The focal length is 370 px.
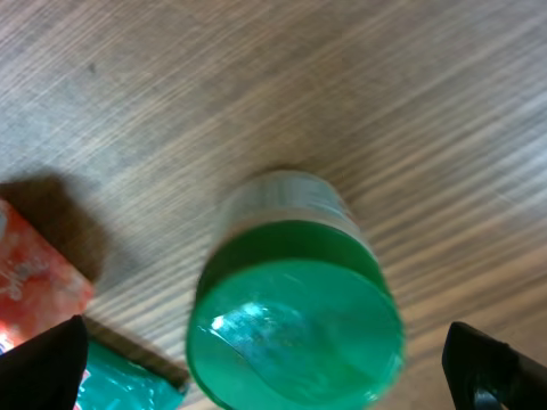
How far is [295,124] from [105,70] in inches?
3.37

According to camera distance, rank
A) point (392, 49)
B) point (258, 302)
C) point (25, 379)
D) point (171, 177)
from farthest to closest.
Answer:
point (171, 177), point (392, 49), point (258, 302), point (25, 379)

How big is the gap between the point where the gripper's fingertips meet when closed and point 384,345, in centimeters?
3.1

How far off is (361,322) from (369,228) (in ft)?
0.31

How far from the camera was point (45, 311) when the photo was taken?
0.513 ft

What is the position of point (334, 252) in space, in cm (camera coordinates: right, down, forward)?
(1.6, 1.2, 9.7)

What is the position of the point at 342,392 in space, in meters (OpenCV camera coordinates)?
(0.019, 0.051, 0.100)

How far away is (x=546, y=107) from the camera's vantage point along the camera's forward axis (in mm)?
164

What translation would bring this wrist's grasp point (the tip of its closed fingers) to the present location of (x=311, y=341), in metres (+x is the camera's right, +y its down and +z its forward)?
(0.012, 0.001, 0.001)

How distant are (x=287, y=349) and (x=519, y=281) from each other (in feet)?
0.53

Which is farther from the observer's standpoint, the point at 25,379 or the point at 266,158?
the point at 266,158

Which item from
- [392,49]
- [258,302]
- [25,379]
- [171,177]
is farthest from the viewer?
[171,177]

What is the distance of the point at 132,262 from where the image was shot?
19.2 centimetres

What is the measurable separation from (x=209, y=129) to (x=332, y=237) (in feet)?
0.29

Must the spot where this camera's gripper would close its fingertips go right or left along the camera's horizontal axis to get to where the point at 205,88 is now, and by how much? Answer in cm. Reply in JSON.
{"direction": "left", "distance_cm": 2.7}

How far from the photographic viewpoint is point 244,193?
6.38 inches

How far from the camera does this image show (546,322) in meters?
0.21

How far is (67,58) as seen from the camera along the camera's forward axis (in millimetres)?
154

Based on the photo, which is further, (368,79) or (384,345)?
(368,79)

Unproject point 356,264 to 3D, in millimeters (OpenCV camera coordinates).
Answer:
(21, 15, 95)

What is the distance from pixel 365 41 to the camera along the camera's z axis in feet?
0.50

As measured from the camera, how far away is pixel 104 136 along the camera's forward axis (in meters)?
0.17

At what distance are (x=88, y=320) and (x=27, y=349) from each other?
0.15 meters

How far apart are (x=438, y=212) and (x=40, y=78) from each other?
0.633ft

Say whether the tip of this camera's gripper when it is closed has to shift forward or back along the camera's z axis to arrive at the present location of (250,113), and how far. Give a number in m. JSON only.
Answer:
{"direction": "forward", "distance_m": 0.069}

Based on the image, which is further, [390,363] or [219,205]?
[219,205]

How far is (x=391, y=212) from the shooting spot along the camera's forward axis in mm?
182
